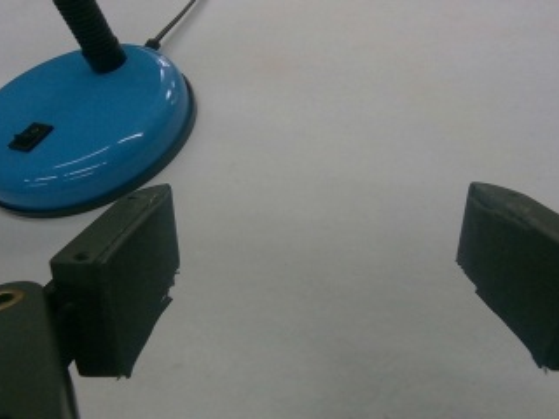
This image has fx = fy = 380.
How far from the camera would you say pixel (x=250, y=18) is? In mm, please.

Roughly 321 millimetres from the viewpoint.

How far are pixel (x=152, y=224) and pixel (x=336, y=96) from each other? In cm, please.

Best guess: 18.8 centimetres.

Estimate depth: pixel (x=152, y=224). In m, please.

It's 0.084 metres away.

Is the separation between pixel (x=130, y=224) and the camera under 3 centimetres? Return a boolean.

false

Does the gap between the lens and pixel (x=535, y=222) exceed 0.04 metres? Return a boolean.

true

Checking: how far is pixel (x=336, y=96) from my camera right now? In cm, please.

I'd estimate 24.4 centimetres.

